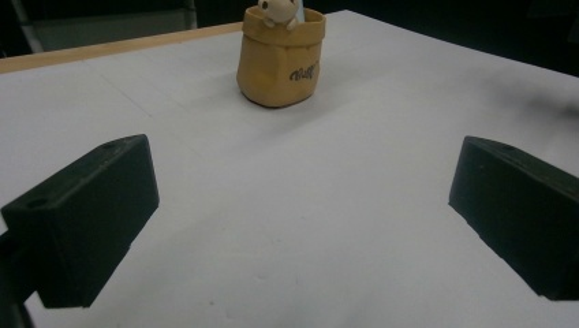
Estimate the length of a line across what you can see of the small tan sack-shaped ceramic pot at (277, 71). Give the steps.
Real span ≈ 7.3 cm
Edge pixels: (274, 107), (284, 24)
Apparent span = √((284 - 274)² + (107 - 24)²) = 84 px
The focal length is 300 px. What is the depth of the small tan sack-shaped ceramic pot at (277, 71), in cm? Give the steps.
Distance from the camera = focal length × real span / apparent span = 300 × 7.3 / 84 = 26.1 cm
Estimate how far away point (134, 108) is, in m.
0.265
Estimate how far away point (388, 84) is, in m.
0.366
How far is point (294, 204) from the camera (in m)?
0.196
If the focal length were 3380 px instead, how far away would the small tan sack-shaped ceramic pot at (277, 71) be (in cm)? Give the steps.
Distance from the camera = focal length × real span / apparent span = 3380 × 7.3 / 84 = 293.7 cm
